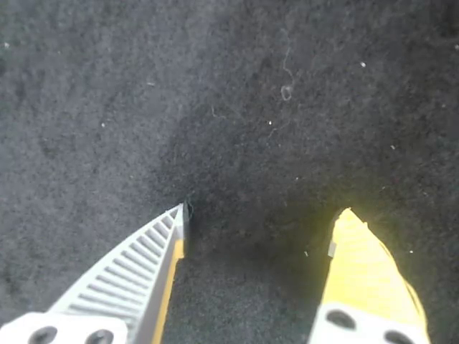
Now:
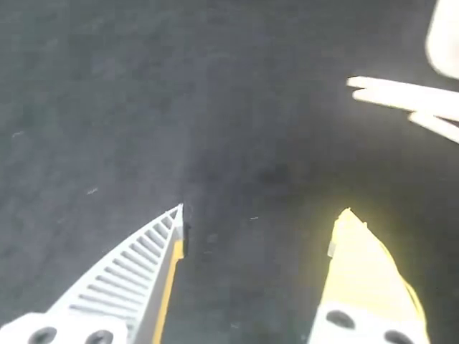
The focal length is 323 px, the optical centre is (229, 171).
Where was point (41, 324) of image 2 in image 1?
on the gripper
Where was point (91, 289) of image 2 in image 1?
on the gripper
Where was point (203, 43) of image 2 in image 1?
out of view
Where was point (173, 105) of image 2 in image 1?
out of view
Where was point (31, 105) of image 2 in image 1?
out of view
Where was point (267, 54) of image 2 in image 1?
out of view
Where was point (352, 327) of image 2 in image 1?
on the gripper
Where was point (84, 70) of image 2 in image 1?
out of view
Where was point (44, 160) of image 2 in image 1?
out of view
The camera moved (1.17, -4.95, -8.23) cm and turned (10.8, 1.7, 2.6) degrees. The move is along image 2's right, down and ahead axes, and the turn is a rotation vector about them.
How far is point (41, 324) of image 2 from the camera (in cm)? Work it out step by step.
Match in image 1: it moves with the camera, so can't triangulate
Depth ≈ 7.1 cm
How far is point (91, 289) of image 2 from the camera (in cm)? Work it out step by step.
Match in image 1: it moves with the camera, so can't triangulate
Depth ≈ 8.7 cm
